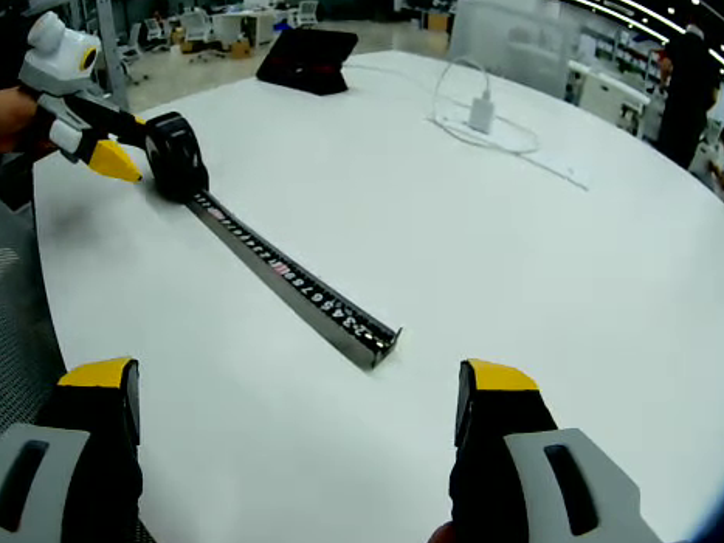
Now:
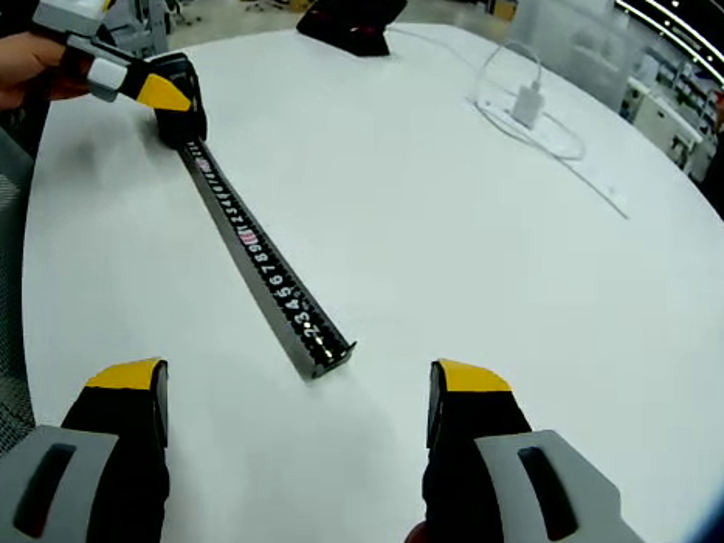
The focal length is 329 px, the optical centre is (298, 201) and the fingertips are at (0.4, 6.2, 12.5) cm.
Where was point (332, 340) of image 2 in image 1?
[380, 333]
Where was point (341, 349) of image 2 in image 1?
[390, 338]
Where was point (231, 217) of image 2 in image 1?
[260, 254]
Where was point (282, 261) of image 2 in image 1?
[317, 281]
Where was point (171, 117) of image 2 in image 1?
[172, 174]
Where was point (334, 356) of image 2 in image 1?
[384, 345]
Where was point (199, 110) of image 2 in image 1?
[199, 165]
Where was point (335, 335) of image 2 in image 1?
[381, 328]
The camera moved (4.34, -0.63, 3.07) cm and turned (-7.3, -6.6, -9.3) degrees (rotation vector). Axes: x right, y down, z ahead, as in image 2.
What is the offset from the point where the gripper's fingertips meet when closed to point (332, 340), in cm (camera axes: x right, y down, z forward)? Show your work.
Same point in image 1: (380, 333)
Lens distortion: small
With the camera's turn undone = (380, 333) rotated by (7.3, 6.6, 9.3) degrees = (398, 304)
Disparity in x = 398 - 332 = 66 px
Pixels from centre = 398 - 298 = 100 px
Depth = (focal length * move right - pixels from centre * move ahead) / disparity = (329 * 4.34 - 100 * 3.07) / 66 = (1427.86 - 307) / 66 = 1120.86 / 66 = 17.0 cm
Right of the camera: about 1.9 cm
Down from the camera: about 7.7 cm
From the fingertips = (right, down, depth) - fingertips = (1.9, 7.7, 17.0) - (0.4, 6.2, 12.5) = (1.5, 1.5, 4.5) cm
If I closed now, would that point be between the fingertips? no
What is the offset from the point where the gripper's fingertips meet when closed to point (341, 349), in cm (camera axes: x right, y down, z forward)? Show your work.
Same point in image 1: (390, 338)
Lens distortion: significant, but it mostly cancels in the depth
With the camera's turn undone = (390, 338) rotated by (7.3, 6.6, 9.3) degrees = (407, 311)
Disparity in x = 407 - 341 = 66 px
Pixels from centre = 407 - 298 = 109 px
Depth = (focal length * move right - pixels from centre * move ahead) / disparity = (329 * 4.34 - 109 * 3.07) / 66 = (1427.86 - 334.63) / 66 = 1093.23 / 66 = 16.6 cm
Right of the camera: about 2.4 cm
Down from the camera: about 8.1 cm
From the fingertips = (right, down, depth) - fingertips = (2.4, 8.1, 16.6) - (0.4, 6.2, 12.5) = (2.0, 1.9, 4.1) cm
If I closed now, would that point be between the fingertips? no
